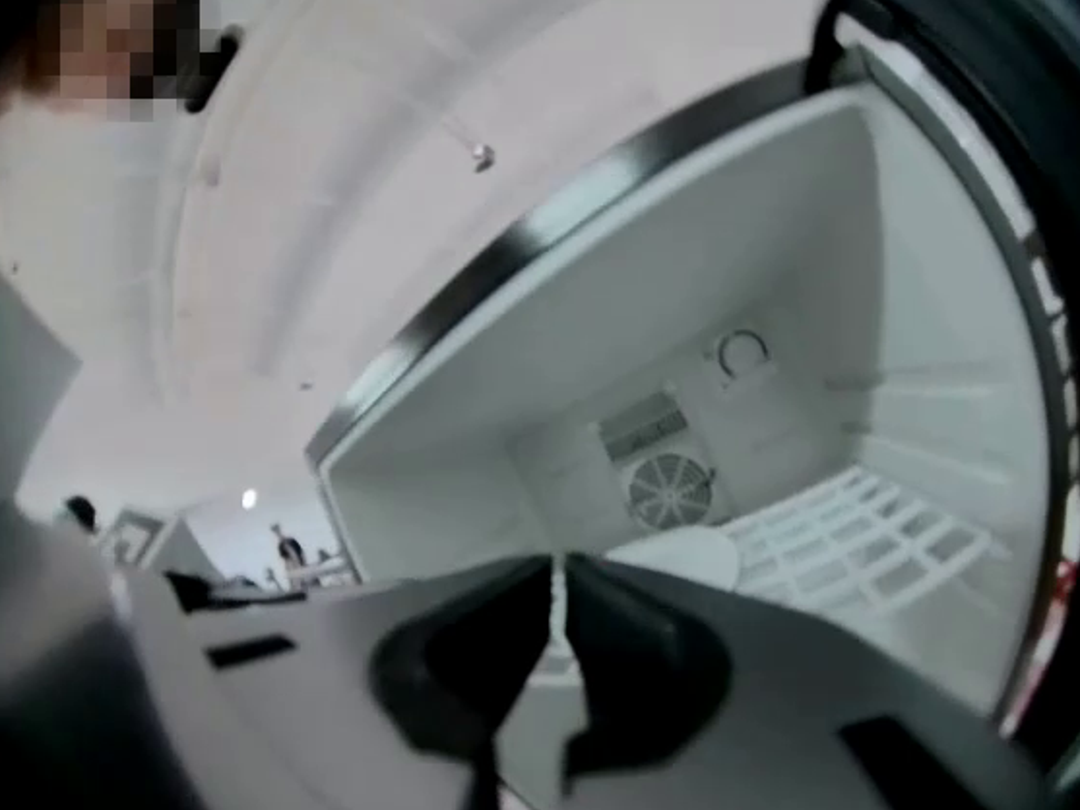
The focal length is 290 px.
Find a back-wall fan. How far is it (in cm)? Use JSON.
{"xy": [669, 491], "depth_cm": 27.1}
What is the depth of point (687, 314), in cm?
19.0
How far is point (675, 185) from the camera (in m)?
0.073
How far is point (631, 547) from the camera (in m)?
0.287
